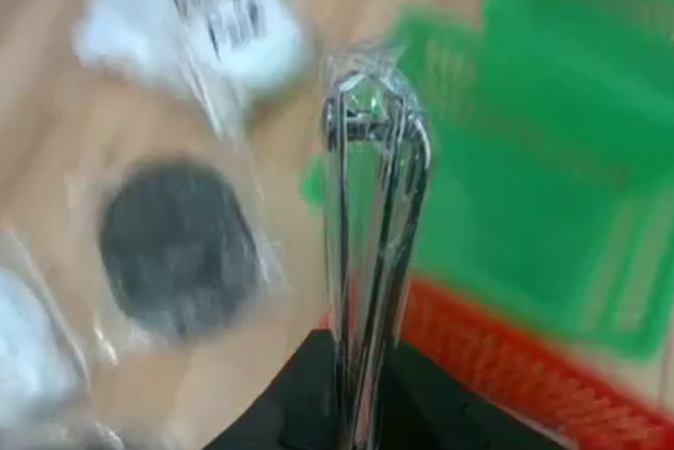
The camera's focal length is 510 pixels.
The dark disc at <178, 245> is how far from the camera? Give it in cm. 25
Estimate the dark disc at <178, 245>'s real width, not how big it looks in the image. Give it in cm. 7
